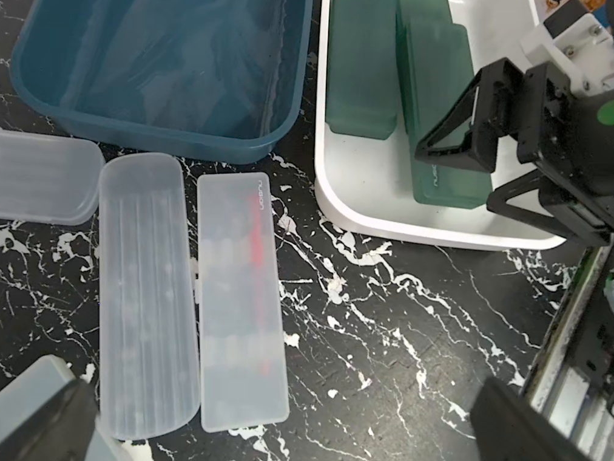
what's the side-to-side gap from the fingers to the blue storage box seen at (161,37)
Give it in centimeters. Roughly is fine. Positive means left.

14

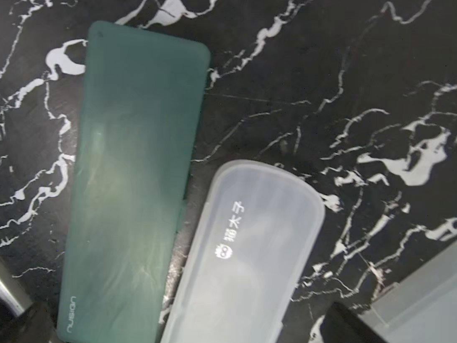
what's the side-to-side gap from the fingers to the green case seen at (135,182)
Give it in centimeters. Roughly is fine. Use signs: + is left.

3

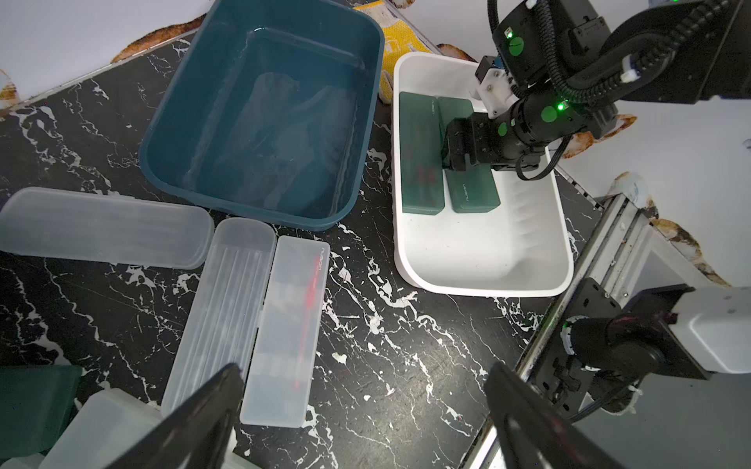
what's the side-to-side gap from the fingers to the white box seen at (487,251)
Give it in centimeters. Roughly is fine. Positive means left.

-19

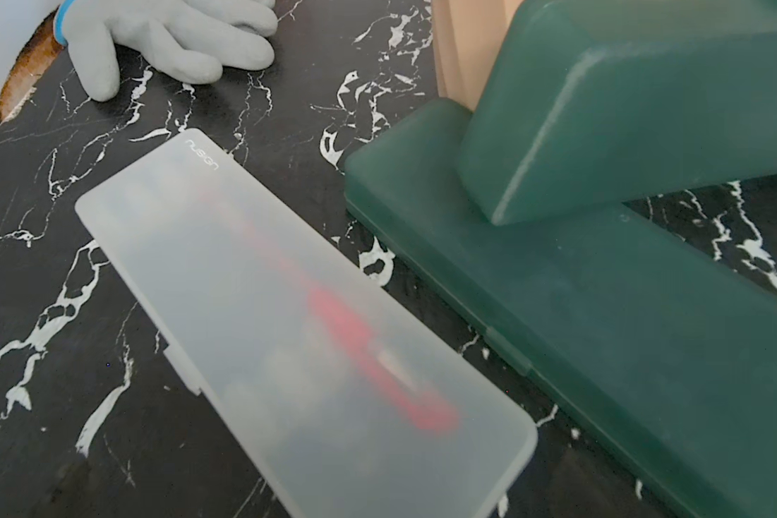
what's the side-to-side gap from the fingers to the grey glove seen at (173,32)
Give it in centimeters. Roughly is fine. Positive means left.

10

